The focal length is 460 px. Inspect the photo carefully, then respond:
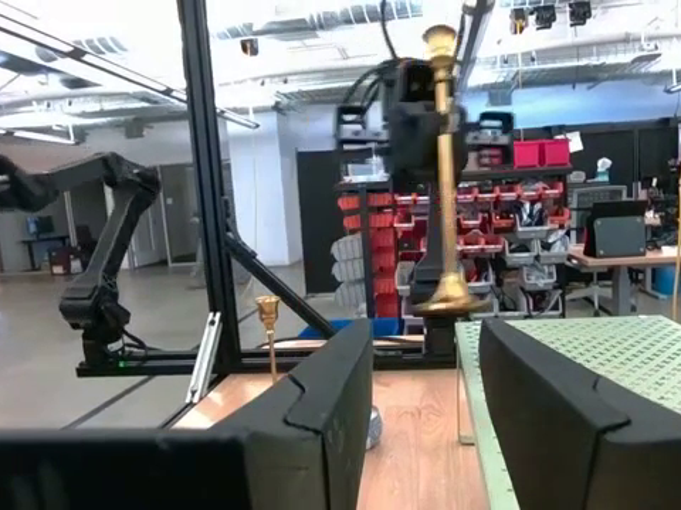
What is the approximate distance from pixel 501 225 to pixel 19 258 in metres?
5.245

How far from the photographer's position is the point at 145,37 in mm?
4038

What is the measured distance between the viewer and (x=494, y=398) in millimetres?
92

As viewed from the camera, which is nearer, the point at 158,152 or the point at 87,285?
the point at 87,285

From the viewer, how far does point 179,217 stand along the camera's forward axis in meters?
5.173

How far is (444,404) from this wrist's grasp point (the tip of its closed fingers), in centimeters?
54.3

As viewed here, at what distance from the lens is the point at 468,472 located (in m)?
0.449

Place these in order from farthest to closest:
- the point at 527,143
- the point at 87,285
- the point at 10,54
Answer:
the point at 10,54, the point at 527,143, the point at 87,285

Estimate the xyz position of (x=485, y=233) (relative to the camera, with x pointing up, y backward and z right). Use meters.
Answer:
(0.116, -2.374, 0.770)

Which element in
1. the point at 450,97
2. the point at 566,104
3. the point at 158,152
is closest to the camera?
the point at 450,97

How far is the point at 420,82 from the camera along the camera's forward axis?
474mm

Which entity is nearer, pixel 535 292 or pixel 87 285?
pixel 87 285

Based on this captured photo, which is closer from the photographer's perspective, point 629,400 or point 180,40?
point 629,400

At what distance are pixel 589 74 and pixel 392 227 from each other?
3273 mm

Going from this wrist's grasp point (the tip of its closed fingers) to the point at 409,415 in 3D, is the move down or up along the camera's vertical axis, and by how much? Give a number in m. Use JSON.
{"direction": "down", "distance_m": 0.188}

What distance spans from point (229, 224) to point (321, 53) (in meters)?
4.346

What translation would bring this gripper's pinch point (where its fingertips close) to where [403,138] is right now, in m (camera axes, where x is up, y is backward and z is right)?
(0.129, -0.323, 0.040)

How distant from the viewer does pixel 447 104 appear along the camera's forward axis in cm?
46.5

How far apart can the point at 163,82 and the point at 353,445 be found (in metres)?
5.379

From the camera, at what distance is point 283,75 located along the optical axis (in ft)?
15.664

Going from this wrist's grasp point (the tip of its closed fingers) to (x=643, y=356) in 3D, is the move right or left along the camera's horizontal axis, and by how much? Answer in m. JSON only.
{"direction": "right", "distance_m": 0.226}

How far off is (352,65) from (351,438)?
5.031 metres

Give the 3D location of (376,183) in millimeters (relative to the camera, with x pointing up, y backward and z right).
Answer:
(428, -2753, 222)

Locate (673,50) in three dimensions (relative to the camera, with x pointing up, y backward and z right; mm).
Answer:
(1997, -4188, 3234)

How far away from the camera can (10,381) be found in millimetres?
3393

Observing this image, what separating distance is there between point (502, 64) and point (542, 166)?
275.1cm

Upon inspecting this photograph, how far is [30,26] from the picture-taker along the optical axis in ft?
12.046
